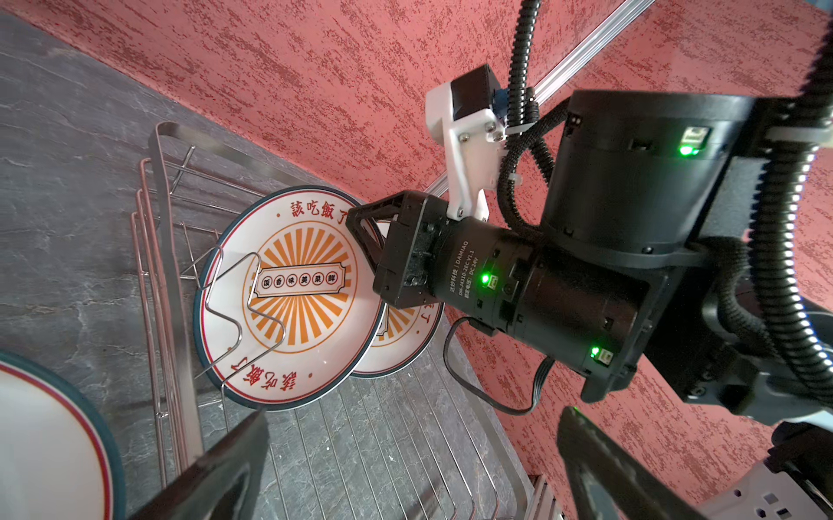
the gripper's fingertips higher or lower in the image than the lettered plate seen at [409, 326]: lower
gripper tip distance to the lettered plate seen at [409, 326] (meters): 0.234
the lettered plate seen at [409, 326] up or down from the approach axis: down
